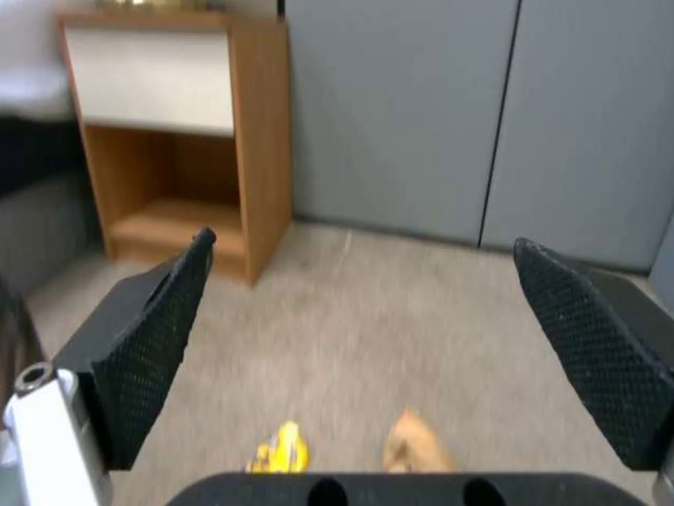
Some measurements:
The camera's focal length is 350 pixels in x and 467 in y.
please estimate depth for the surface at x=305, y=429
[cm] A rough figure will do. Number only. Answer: 52
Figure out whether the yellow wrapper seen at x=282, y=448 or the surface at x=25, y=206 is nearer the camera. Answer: yellow wrapper seen at x=282, y=448
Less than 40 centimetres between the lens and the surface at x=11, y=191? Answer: No.
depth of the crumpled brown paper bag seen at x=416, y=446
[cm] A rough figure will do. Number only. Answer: 45
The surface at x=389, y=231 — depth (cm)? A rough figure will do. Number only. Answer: 102
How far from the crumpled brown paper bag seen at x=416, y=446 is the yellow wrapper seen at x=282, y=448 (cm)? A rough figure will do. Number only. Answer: 18
